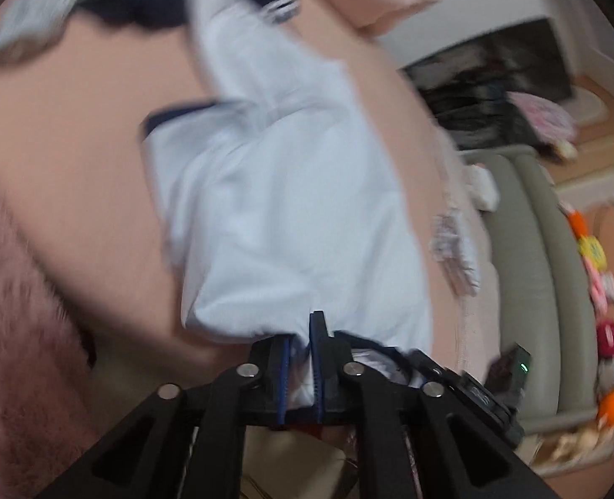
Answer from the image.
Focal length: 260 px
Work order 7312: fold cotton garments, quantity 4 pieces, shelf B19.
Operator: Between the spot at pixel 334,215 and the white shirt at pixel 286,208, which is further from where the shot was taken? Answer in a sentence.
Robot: Given the white shirt at pixel 286,208 and the spot at pixel 334,215, the farther one from the lens is the spot at pixel 334,215.
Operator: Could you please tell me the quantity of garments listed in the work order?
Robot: 4 pieces
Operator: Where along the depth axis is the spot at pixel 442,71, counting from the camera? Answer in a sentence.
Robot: In camera coordinates, the spot at pixel 442,71 has a depth of 144 centimeters.
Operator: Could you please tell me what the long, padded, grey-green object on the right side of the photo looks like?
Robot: It looks like a padded bumper or the side of a sofa.
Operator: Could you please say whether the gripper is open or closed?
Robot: The gripper looks closed or nearly closed, with its jaws close together.
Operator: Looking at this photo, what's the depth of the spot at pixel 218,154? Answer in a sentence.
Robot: The spot at pixel 218,154 is at a depth of 16 centimeters.
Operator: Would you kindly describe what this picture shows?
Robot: A black gripper is seen close to a white garment with dark trim lying on a pinkish surface, with a padded grey-green edge and some colourful items off to the right.
